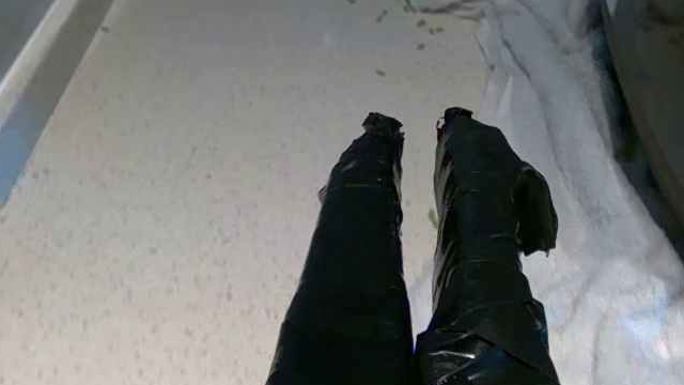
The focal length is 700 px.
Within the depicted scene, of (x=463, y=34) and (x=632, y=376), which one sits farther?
(x=463, y=34)

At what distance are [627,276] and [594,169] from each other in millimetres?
76

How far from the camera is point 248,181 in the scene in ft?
1.44

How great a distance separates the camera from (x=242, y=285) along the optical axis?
0.38 metres

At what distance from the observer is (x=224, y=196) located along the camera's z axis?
1.400 feet

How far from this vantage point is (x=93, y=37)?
0.54 meters

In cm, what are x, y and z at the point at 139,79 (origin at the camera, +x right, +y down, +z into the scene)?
(-14.7, -8.1, 50.6)

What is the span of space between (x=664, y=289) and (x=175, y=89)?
13.30 inches

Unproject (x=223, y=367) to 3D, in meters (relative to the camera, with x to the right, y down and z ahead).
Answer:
(-0.059, 0.086, 0.343)

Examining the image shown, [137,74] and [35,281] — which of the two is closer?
[35,281]

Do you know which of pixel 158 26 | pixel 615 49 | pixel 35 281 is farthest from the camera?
pixel 158 26

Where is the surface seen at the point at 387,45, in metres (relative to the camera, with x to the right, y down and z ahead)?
(0.035, -0.116, 0.560)

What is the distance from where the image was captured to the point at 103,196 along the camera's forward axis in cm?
42.1

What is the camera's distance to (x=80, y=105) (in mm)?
480

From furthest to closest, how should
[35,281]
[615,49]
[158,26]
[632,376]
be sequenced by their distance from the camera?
[158,26] > [615,49] > [35,281] > [632,376]

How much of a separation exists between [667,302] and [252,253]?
0.728 feet

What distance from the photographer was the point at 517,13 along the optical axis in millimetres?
555

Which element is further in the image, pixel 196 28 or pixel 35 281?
pixel 196 28

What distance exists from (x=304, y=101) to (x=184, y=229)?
0.14 meters

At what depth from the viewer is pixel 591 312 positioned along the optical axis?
0.36m

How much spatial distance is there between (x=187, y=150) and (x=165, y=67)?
97 mm

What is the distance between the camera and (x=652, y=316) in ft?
1.19

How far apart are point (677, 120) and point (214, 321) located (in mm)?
261
